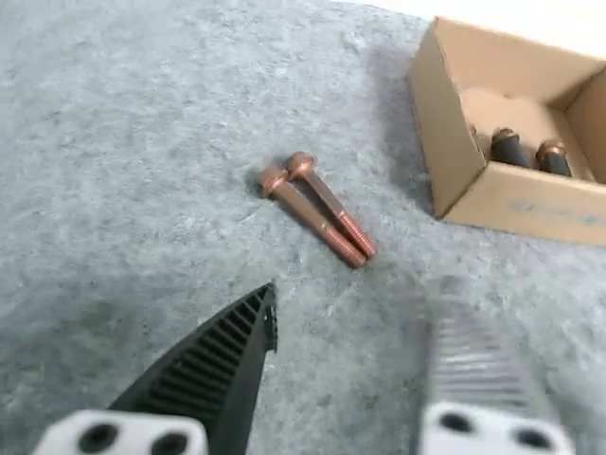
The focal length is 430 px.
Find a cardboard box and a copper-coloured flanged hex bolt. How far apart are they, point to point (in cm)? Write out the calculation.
Cardboard box: pixel (487, 80), depth ≈ 36.3 cm
Copper-coloured flanged hex bolt: pixel (272, 177), depth ≈ 24.1 cm
Difference across the image ≈ 19.8 cm
Depth difference = 36.3 − 24.1 = 12.2 cm
Straight-line distance = √(difference across the image² + depth difference²) = √(19.8² + 12.2²) = 23.3 cm
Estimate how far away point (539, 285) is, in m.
0.263
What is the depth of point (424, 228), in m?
0.267
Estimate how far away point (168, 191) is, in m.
0.236
